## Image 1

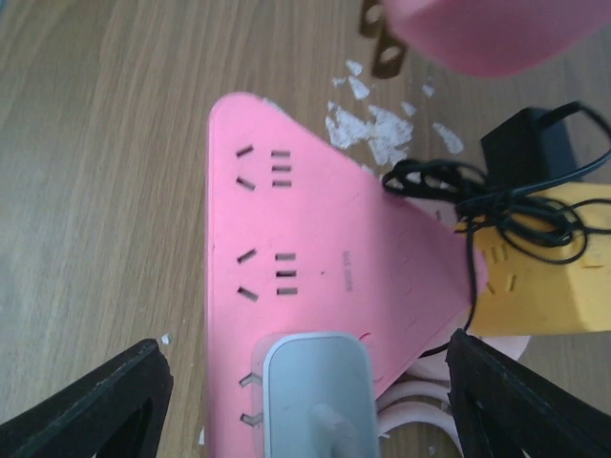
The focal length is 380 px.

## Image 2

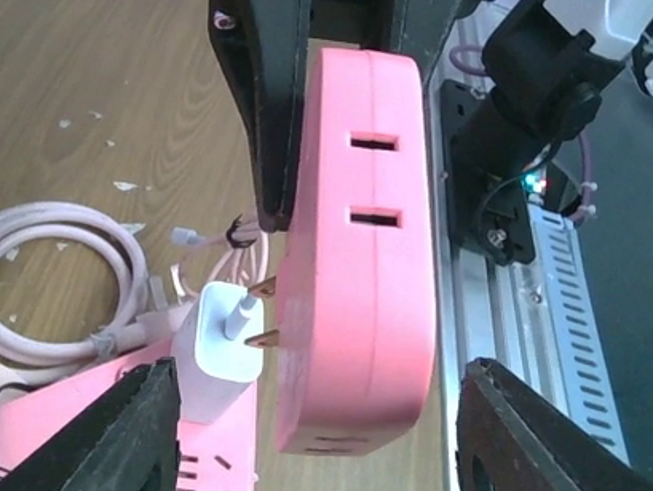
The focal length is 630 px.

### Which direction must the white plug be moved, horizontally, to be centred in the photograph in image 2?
right

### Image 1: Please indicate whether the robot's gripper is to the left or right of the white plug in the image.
left

